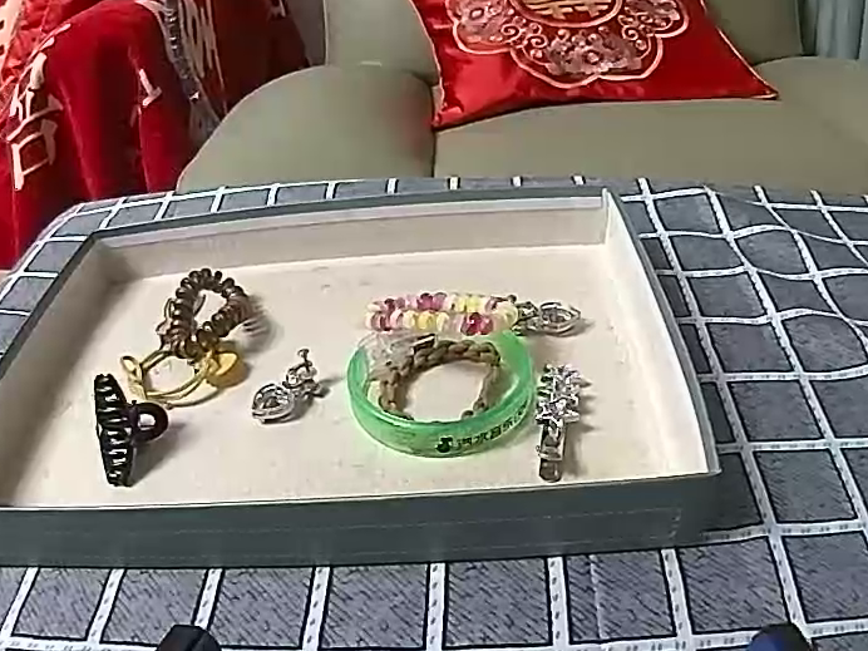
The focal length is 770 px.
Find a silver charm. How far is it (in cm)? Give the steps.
Location: (281, 400)
Edge pixels: (258, 422), (315, 370)
Size in pixels = √((315 - 258)² + (422 - 370)²) = 77 px
Physical size ≈ 3.3 cm
Depth = focal length × physical size / size in pixels = 770 × 3.3 / 77 = 33.0 cm
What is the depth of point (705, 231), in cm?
42.1
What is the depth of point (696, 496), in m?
0.239
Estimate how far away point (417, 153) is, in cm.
73.6
